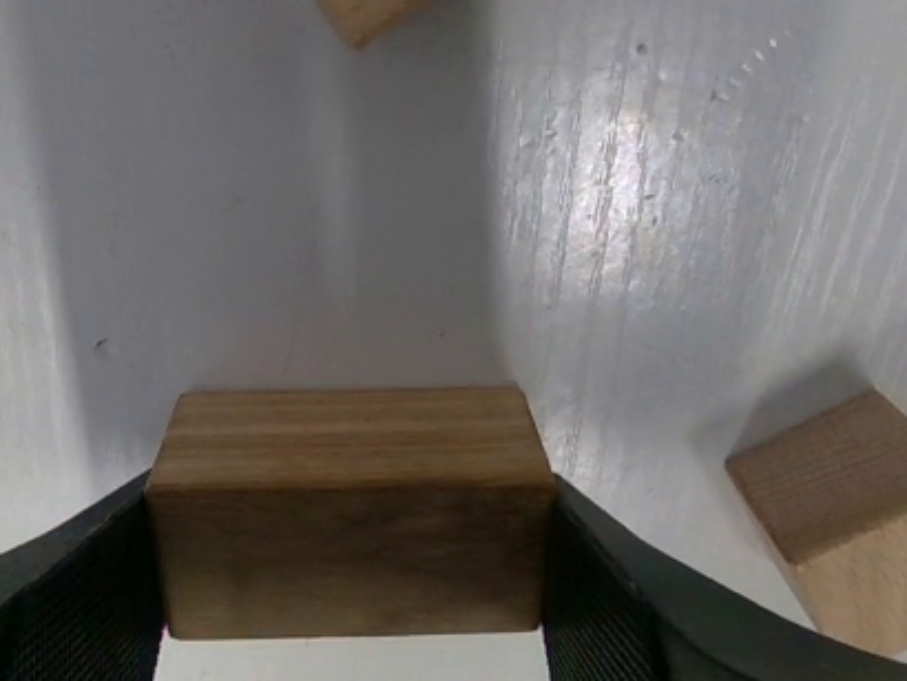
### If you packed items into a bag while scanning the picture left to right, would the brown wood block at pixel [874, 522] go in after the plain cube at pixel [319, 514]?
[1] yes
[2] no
[1] yes

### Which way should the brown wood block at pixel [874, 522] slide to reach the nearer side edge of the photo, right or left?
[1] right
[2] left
[1] right

